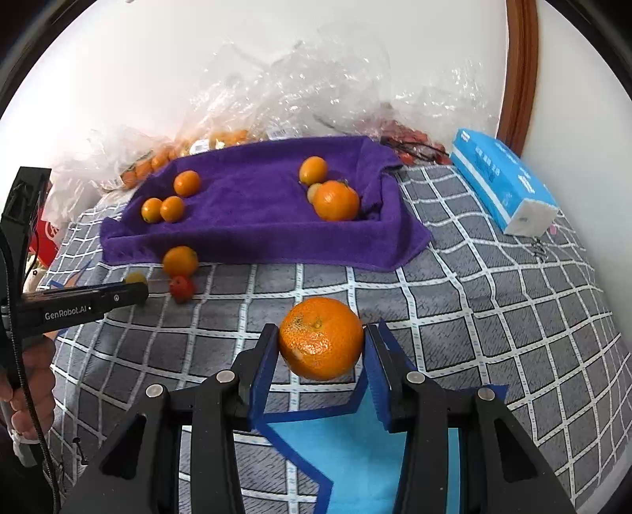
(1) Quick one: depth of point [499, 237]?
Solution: around 20.8 centimeters
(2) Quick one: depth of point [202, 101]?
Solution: around 33.3 centimeters
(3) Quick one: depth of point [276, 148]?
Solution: around 32.7 centimeters
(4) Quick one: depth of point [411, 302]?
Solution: around 17.1 centimeters
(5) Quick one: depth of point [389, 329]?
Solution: around 16.2 centimeters
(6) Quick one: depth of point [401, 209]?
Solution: around 20.5 centimeters
